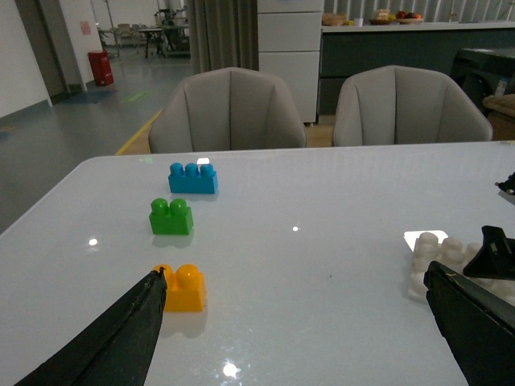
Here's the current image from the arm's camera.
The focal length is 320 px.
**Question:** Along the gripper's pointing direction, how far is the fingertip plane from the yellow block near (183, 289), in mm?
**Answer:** Roughly 199 millimetres ahead of the tips.

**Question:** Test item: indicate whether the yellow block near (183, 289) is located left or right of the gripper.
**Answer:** From what I can see, left.

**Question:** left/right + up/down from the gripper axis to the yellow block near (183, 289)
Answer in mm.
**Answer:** Move the gripper 97 millimetres left and 218 millimetres down.

